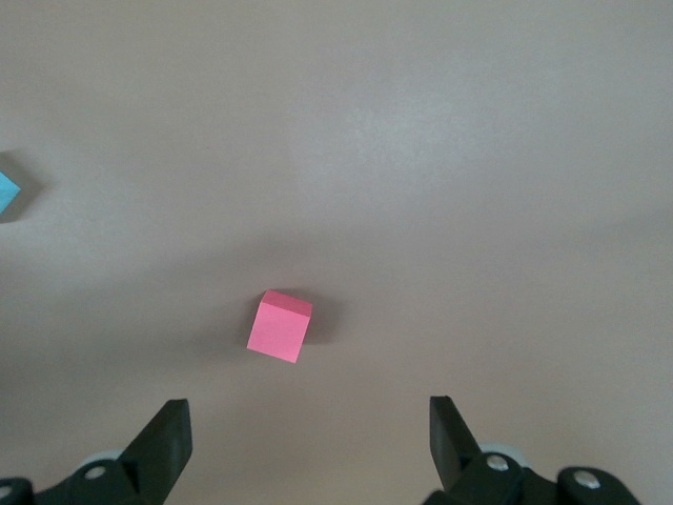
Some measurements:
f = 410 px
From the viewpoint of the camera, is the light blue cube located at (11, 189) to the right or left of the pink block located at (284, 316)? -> left
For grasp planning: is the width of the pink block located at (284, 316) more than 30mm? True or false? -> True.
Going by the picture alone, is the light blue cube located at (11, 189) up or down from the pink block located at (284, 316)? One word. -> up
